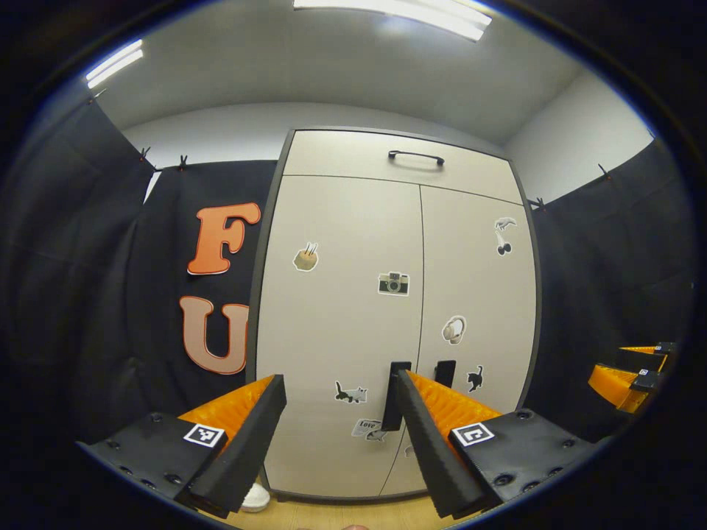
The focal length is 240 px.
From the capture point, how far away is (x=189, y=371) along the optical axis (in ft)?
2.252

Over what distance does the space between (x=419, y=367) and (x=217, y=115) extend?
2.408m

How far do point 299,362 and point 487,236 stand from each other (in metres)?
0.418

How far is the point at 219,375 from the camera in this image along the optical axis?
2.335 ft

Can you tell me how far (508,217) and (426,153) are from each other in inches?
9.12

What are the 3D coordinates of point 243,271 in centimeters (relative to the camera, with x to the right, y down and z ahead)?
(-39.4, 2.5, 77.9)

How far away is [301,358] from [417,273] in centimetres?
23.6

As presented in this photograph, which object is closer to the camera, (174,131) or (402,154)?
(402,154)

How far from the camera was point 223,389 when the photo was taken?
708 millimetres

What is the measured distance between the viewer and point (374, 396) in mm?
320

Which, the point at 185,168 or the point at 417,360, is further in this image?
the point at 185,168

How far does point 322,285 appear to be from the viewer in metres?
0.357

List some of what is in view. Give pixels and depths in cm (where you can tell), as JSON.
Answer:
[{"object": "black handle", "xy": [416, 156], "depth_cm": 43.2}, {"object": "white shoe", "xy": [257, 498]}, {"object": "tall cream shoe cabinet", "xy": [347, 308], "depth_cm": 35.0}]

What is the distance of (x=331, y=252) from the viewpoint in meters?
0.370

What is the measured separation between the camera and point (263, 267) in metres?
0.359

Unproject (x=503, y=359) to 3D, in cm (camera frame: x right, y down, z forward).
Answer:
(28.4, 19.8, 34.3)

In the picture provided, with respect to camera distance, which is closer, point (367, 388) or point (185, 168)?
point (367, 388)

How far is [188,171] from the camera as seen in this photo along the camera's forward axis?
2.662ft
